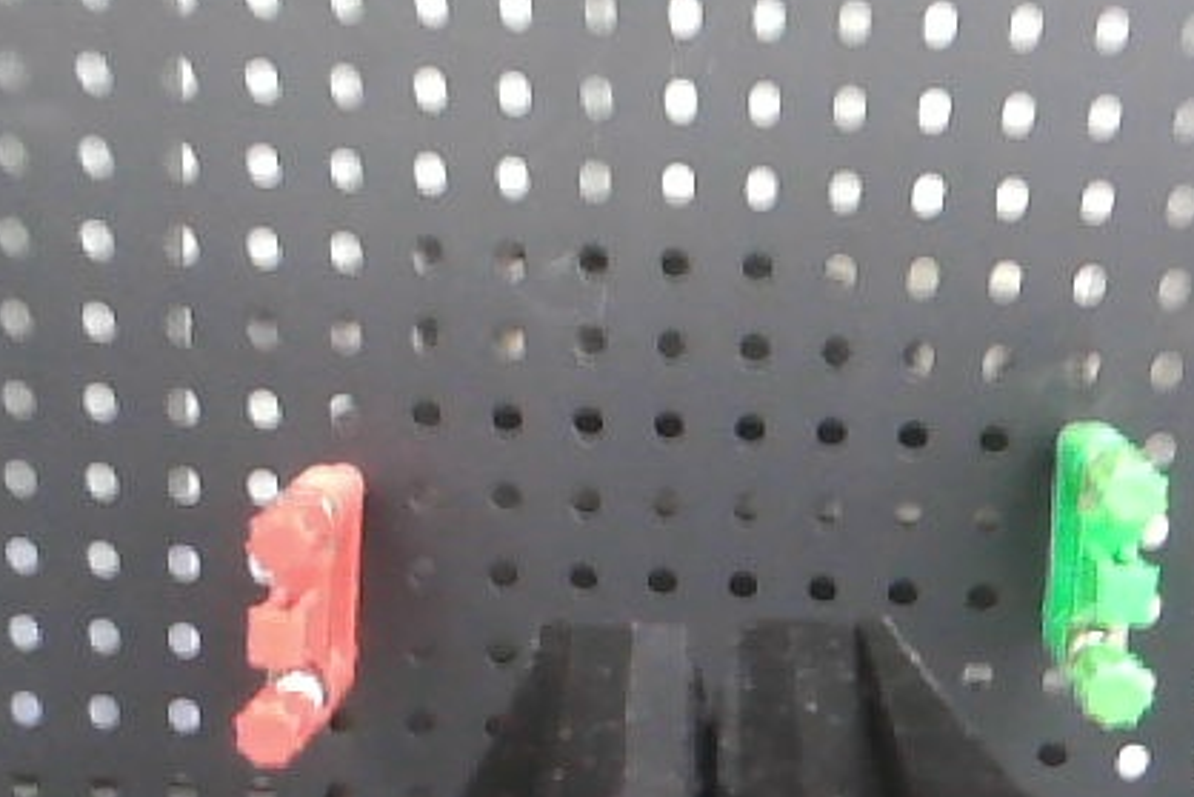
How far off is the red clip @ 301,607 from the green clip @ 1106,564?

14.5 centimeters

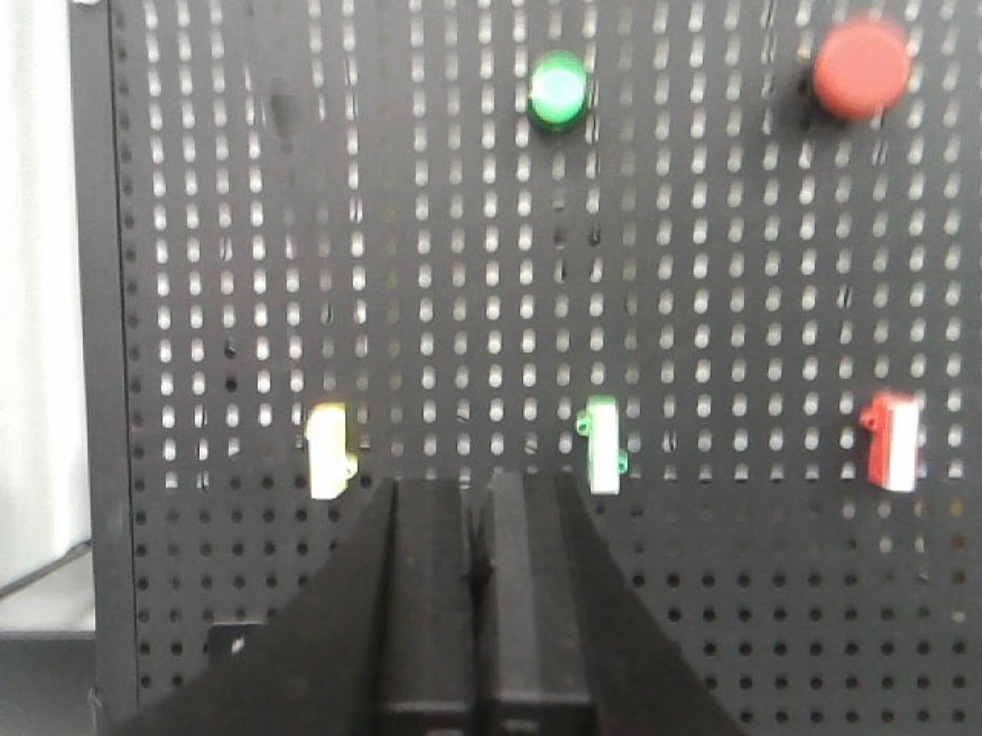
How far off is the red button @ 860,69 from the yellow rocker @ 326,448?

28.2 centimeters

